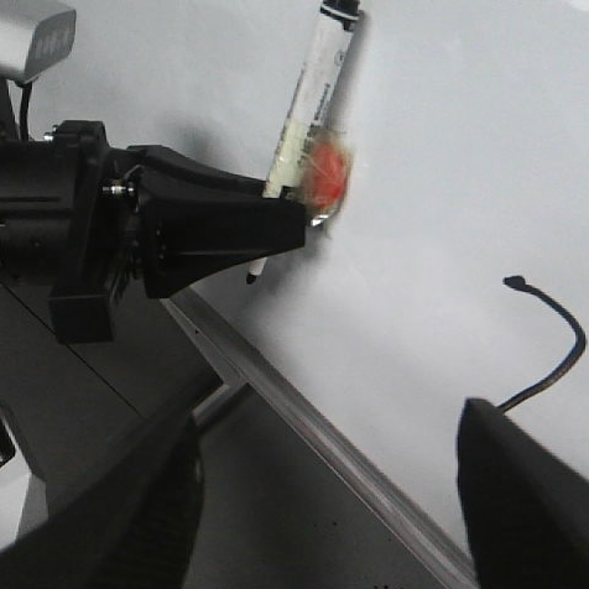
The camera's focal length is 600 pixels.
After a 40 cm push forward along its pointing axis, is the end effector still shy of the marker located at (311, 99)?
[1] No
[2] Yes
1
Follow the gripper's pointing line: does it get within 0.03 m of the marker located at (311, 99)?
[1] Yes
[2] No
2
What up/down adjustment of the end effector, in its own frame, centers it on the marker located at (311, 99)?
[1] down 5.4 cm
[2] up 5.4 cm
2
